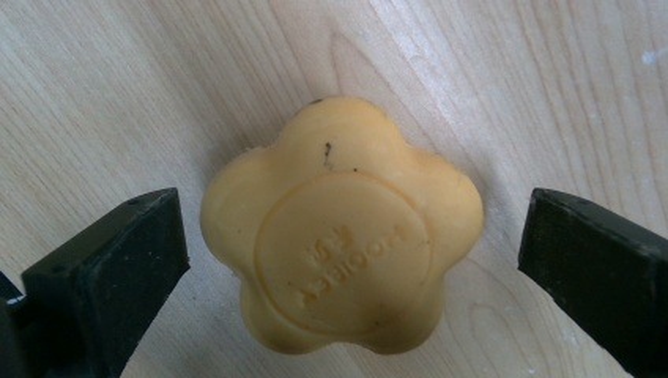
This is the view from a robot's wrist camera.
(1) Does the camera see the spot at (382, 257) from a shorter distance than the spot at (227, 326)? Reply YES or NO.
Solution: YES
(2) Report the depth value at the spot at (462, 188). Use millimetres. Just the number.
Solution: 66
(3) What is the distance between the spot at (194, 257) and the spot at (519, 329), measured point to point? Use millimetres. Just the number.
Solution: 111
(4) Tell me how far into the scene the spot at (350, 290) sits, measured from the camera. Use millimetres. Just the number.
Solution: 65
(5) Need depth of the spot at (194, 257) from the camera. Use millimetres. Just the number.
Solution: 108
